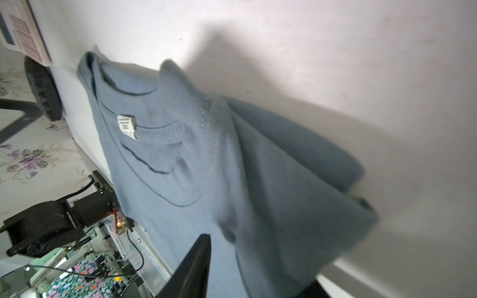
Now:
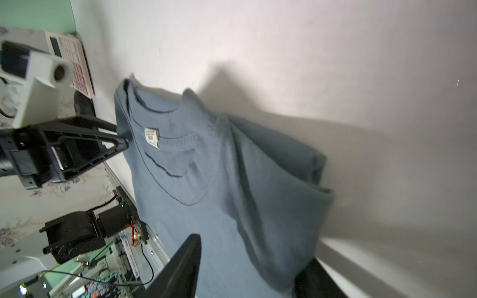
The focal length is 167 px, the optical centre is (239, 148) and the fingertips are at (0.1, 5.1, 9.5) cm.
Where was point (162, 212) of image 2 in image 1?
[148, 209]
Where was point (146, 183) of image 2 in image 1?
[126, 177]
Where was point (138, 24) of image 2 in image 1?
out of view
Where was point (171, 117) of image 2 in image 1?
[149, 100]
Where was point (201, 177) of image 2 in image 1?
[193, 177]
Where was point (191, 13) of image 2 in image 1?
out of view
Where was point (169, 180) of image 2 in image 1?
[152, 176]
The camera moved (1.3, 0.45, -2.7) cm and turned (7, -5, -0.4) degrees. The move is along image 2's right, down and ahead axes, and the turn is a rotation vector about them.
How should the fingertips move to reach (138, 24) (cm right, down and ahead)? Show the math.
In image 1: out of view, so can't triangulate
Depth ≈ 15.4 cm
Right of the camera ≈ -9.4 cm
Down from the camera ≈ -10.7 cm
From the fingertips = (right, down, depth) - fingertips = (-9.4, -10.7, 15.4) - (0.1, 5.1, 9.5) = (-9.5, -15.8, 5.9) cm
Is that point where the fingertips would close? no
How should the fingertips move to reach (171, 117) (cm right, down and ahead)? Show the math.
In image 1: (149, 100)
Lens distortion: small
With the camera's turn undone = (149, 100) rotated by (-7, 5, 0.4) degrees = (169, 122)
Parallax in y = 122 - 117 = 5 px, too small to triangulate
Depth ≈ 13.1 cm
Right of the camera = (x - centre x) · depth / focal length = (171 - 239) · 13.1 / 167 = -5.3 cm
Down from the camera = (y - centre y) · depth / focal length = (117 - 148) · 13.1 / 167 = -2.4 cm
From the fingertips = (right, down, depth) - fingertips = (-5.3, -2.4, 13.1) - (0.1, 5.1, 9.5) = (-5.4, -7.5, 3.6) cm
Is that point where the fingertips would close? no
